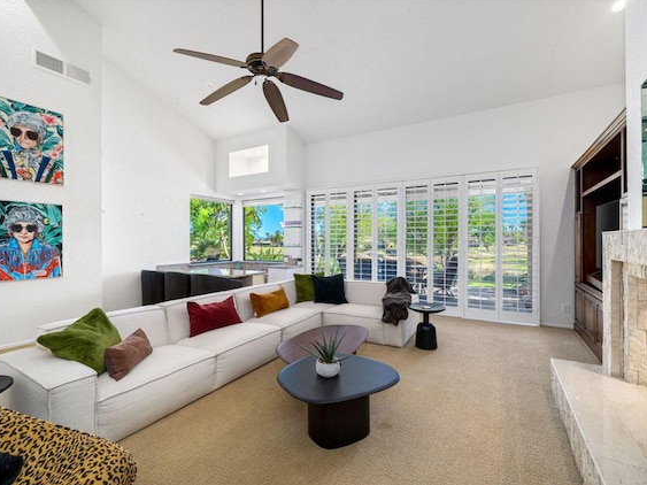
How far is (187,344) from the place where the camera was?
106 inches

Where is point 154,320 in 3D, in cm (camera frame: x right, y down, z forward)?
(-148, 69, 269)

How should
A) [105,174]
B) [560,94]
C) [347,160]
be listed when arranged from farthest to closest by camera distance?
[347,160]
[105,174]
[560,94]

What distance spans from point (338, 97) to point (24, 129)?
392cm

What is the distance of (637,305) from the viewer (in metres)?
1.99

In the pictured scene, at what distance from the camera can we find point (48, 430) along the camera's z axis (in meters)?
1.16

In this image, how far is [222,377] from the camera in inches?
101

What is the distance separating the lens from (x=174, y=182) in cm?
602

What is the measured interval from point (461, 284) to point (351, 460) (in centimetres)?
368

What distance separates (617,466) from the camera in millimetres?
1293

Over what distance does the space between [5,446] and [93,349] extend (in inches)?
40.5

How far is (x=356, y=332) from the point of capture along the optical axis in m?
3.00

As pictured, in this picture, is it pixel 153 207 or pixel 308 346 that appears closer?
pixel 308 346

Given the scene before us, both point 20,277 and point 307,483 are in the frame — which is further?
point 20,277

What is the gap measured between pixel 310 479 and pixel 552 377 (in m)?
2.20

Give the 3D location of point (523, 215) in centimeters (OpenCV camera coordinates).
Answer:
(299, -40, 426)

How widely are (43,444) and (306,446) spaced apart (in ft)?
4.26

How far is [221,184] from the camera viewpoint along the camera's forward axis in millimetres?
6748

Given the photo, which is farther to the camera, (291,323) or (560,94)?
(560,94)

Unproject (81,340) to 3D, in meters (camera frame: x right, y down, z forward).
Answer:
(-1.59, 0.65, 2.03)

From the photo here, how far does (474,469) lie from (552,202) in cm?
411

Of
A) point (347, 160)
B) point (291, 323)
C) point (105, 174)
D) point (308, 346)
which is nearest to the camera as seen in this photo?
point (308, 346)

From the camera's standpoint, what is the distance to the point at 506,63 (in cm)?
370
